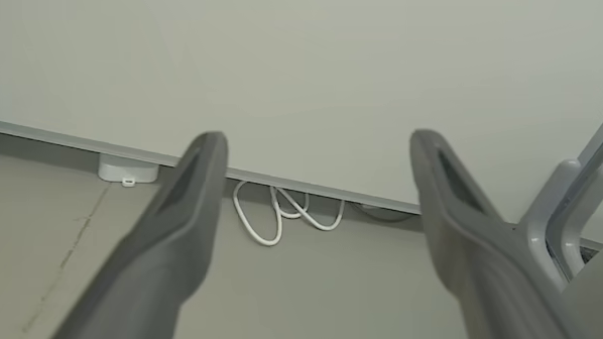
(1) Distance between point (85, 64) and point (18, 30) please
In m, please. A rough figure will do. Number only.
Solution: 0.09
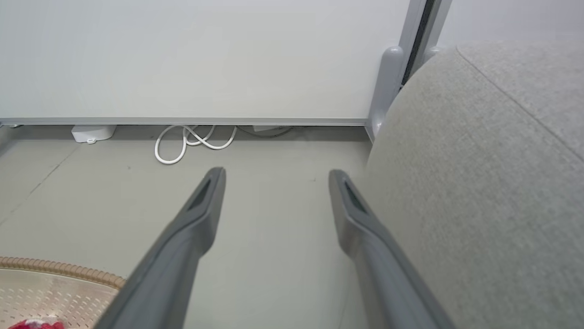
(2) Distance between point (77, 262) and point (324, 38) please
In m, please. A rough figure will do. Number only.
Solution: 0.59
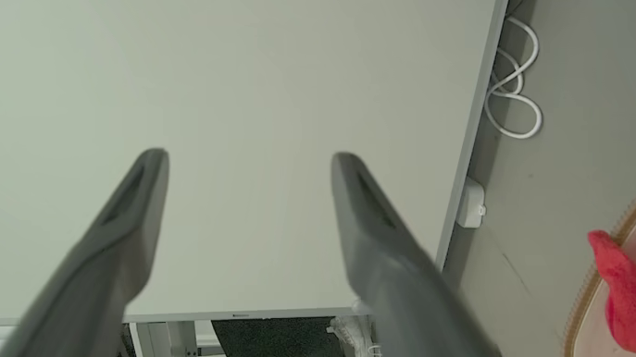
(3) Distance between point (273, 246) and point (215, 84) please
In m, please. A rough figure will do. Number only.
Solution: 0.36
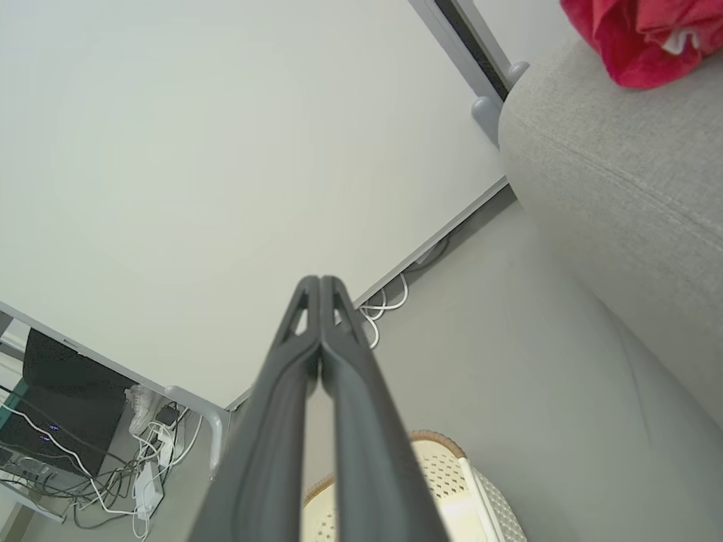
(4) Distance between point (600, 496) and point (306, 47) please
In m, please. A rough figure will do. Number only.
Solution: 0.73
